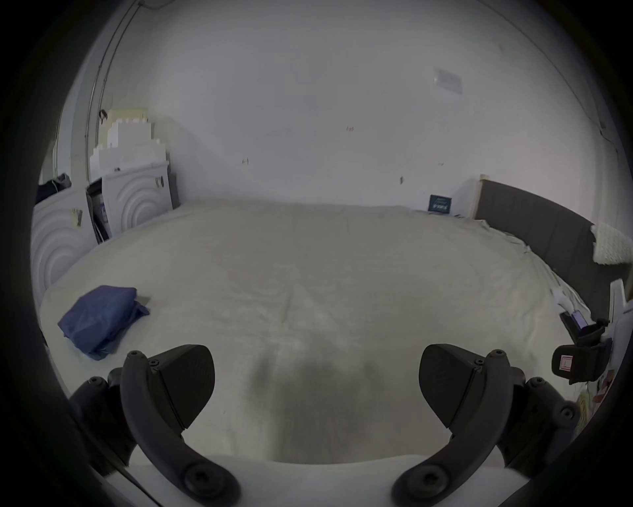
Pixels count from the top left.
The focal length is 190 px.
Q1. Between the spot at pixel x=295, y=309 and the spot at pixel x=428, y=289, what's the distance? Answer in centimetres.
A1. 28.4 centimetres.

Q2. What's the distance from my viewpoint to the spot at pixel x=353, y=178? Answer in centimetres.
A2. 105.1 centimetres.

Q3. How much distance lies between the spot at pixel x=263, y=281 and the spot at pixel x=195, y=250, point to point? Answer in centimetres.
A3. 27.3 centimetres.

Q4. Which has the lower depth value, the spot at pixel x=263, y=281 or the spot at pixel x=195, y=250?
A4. The spot at pixel x=263, y=281.

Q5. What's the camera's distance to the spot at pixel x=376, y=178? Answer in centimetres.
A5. 103.8 centimetres.

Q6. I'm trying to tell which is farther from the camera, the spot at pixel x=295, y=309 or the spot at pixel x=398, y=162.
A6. The spot at pixel x=398, y=162.

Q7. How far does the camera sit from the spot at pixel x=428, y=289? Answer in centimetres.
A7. 35.7 centimetres.

